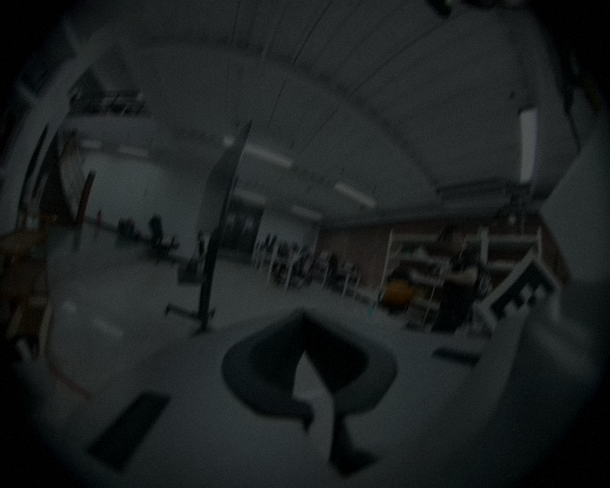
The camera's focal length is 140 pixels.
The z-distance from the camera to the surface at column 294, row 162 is 2.88 m.
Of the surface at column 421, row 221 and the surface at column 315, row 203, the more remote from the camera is the surface at column 315, row 203.
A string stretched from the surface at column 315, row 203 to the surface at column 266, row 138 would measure 3.18 m.
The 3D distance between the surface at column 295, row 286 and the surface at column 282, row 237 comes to 2.36 m.
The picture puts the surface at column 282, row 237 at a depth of 5.91 m.
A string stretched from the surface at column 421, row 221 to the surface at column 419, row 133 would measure 2.60 m.
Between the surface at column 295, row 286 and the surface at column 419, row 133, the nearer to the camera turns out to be the surface at column 419, row 133.
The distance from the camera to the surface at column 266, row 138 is 2.25 m.
